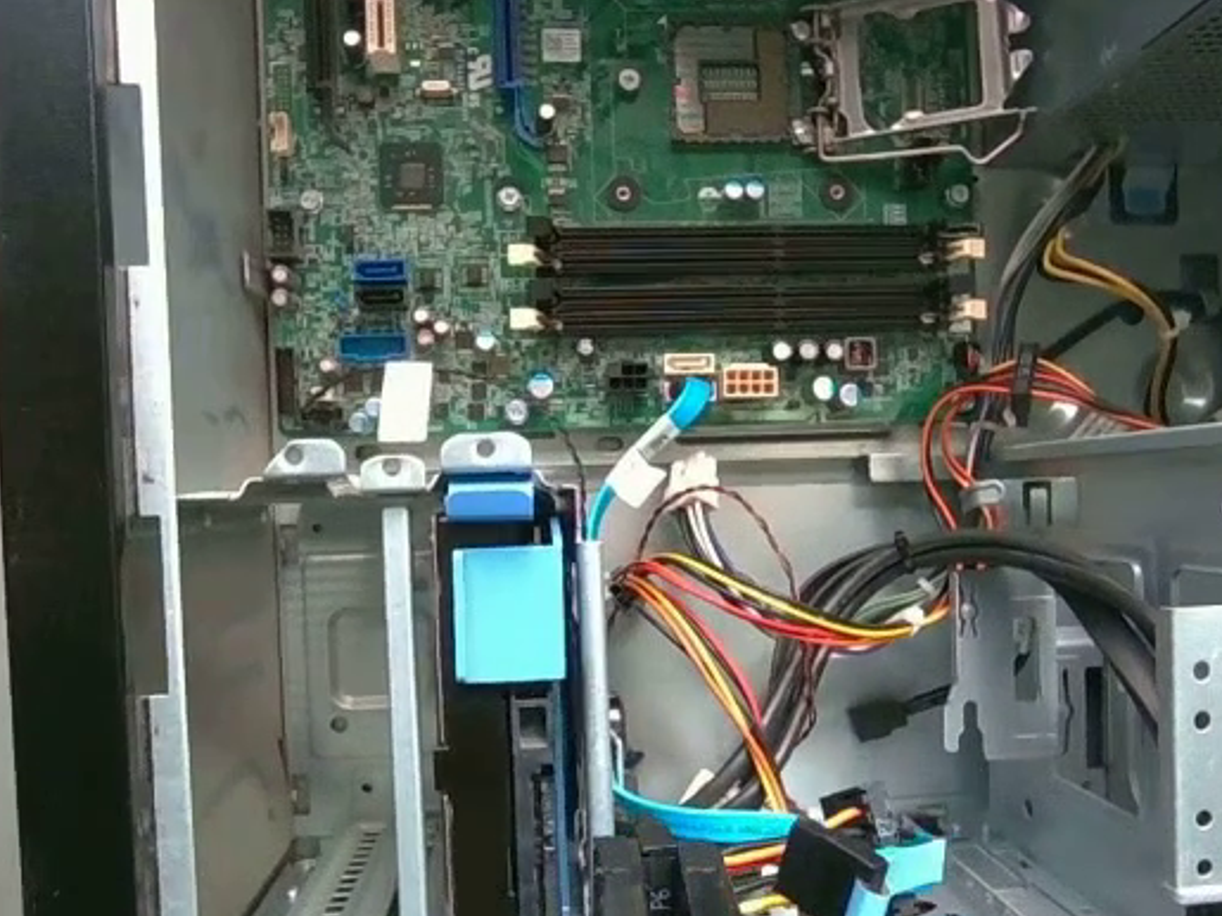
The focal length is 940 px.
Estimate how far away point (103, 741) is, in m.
0.160
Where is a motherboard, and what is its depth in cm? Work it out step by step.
Position in the image: (549, 191)
Opposite edges: (266, 186), (974, 186)
Apparent span = 974 - 266 = 708 px
True span ≈ 24.2 cm
Depth = focal length * true span / apparent span = 940 * 24.2 / 708 = 32.1 cm
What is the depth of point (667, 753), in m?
0.339
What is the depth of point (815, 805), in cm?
34.1
